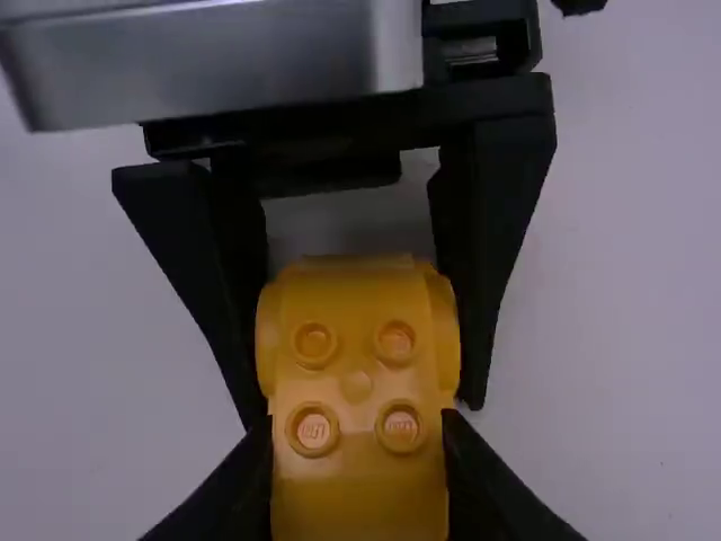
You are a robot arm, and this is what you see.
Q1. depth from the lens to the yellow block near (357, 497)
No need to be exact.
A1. 80 mm

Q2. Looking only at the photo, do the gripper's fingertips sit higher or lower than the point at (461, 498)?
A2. higher

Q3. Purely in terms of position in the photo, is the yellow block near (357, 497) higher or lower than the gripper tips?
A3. lower

